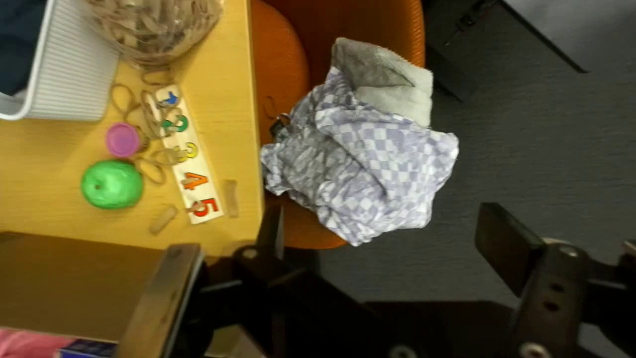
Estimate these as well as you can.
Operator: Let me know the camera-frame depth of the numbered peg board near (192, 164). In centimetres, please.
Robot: About 57.4 centimetres
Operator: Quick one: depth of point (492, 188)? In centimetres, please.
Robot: About 133.4 centimetres
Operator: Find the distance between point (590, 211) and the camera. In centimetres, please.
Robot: About 131.9 centimetres
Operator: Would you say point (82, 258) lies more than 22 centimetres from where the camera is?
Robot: Yes
